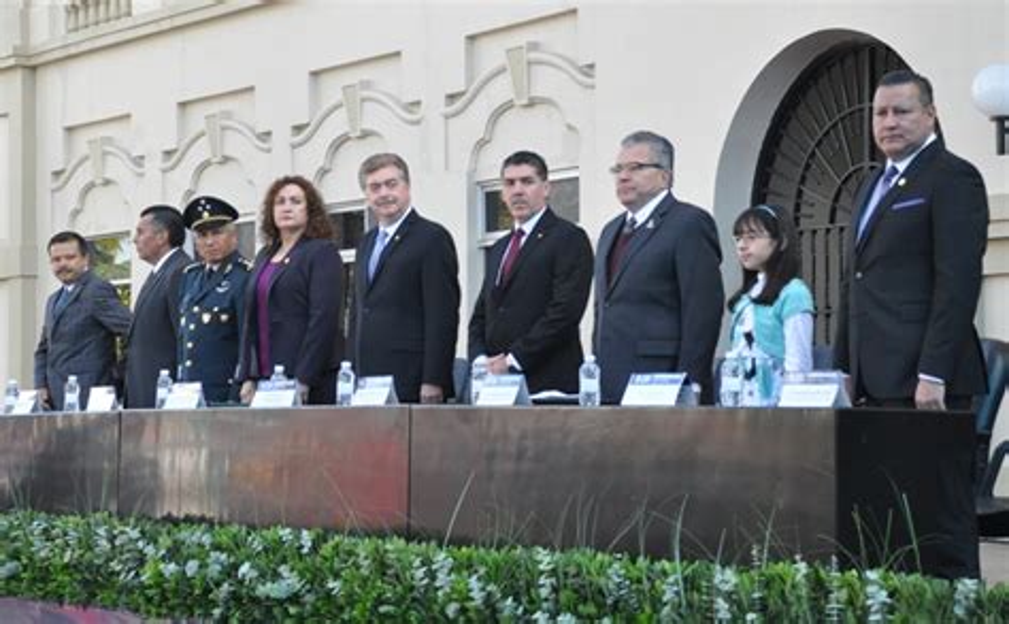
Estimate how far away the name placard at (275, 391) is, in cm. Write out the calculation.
Edges: (250, 403), (299, 399)
True span ≈ 14.3 cm
Apparent span = √((299 - 250)² + (403 - 399)²) = 49 px
Focal length ≈ 2150 px
Depth = focal length · true span / apparent span = 2150 · 14.3 / 49 = 627.4 cm
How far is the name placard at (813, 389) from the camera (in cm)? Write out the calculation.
Edges: (778, 395), (849, 395)
True span ≈ 15.2 cm
Apparent span = 849 - 778 = 71 px
Depth = focal length · true span / apparent span = 2150 · 15.2 / 71 = 460.3 cm
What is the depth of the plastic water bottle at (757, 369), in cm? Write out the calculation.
Edges: (751, 331), (754, 406)
True span ≈ 20.4 cm
Apparent span = √((754 - 751)² + (406 - 331)²) = 75 px
Depth = focal length · true span / apparent span = 2150 · 20.4 / 75 = 584.8 cm
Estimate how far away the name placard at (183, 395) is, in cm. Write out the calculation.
Edges: (161, 405), (205, 405)
True span ≈ 13.8 cm
Apparent span = 205 - 161 = 44 px
Depth = focal length · true span / apparent span = 2150 · 13.8 / 44 = 674.3 cm
